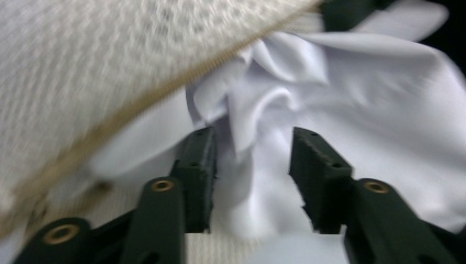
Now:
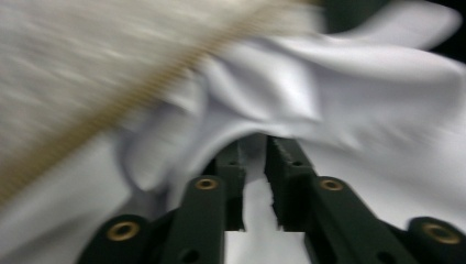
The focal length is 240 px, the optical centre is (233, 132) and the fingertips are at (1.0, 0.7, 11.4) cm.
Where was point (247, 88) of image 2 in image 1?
[282, 61]
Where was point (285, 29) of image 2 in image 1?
[297, 28]
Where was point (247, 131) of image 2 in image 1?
[277, 96]
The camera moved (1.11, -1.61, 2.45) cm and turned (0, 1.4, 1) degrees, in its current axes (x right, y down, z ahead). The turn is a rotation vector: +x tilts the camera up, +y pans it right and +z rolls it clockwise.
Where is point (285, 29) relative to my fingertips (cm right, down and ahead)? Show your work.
In image 1: (297, 28)
Lens distortion: too large to triangulate
Depth ≈ 10.2 cm
Right of the camera = (x - centre x) * depth / focal length = (285 - 233) * 10.2 / 240 = 2.2 cm
Down from the camera = (y - centre y) * depth / focal length = (29 - 132) * 10.2 / 240 = -4.4 cm
Offset = (right, down, depth) - fingertips = (2.2, -4.4, 10.2) - (1.0, 0.7, 11.4) = (1.2, -5.1, -1.2) cm
If I closed now, would that point be between the fingertips? no
